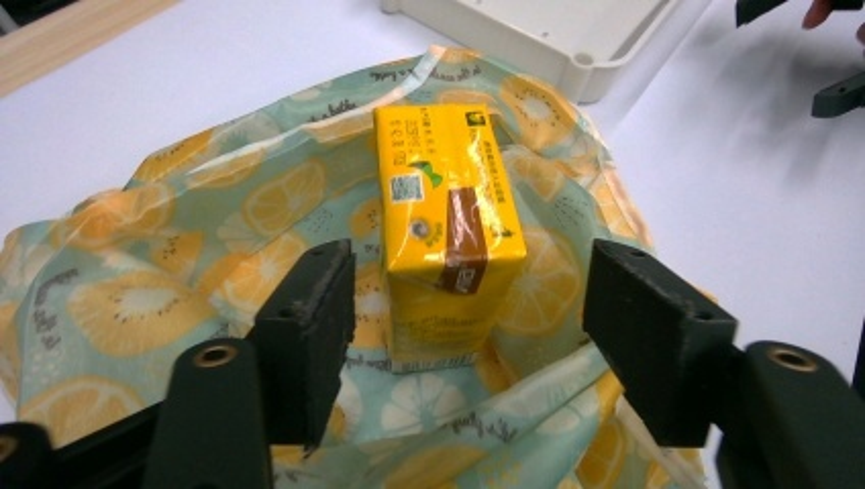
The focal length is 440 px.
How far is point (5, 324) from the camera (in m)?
0.15
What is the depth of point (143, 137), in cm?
27.3
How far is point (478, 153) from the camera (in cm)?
14.1
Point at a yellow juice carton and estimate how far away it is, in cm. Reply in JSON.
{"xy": [455, 245], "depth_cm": 12.3}
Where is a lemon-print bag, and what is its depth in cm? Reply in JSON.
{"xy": [145, 276], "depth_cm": 17.6}
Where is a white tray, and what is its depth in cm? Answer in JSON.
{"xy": [566, 56], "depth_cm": 28.0}
